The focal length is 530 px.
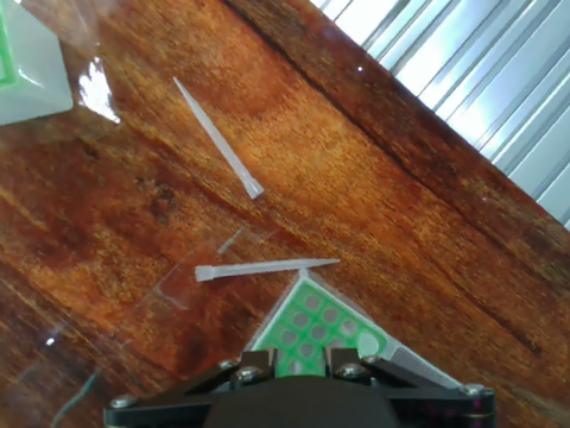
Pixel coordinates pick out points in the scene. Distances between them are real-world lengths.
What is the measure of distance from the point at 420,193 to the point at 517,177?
10.4 centimetres

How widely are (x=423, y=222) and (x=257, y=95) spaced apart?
0.220 m

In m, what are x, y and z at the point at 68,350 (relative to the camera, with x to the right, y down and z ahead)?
(-0.223, 0.140, 0.568)

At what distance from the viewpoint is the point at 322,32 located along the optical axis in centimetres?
56.1

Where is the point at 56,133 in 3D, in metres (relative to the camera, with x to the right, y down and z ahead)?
(-0.235, -0.083, 0.567)

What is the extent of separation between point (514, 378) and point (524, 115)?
10.92 inches

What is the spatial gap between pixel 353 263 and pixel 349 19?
0.257 metres

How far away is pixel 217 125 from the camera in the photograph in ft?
1.850

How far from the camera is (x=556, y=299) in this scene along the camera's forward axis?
557 mm

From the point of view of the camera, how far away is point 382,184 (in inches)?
22.07

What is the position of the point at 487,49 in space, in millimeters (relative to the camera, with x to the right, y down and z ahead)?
(215, -175, 561)

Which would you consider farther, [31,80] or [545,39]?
[545,39]

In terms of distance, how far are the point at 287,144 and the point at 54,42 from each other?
0.838 ft

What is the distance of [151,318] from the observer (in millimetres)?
567

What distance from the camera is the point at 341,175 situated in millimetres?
562

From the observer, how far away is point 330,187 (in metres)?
0.562

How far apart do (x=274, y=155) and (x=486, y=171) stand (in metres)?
0.224

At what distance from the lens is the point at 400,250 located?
1.838 feet

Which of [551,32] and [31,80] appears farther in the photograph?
[551,32]

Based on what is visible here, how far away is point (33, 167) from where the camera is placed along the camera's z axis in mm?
568
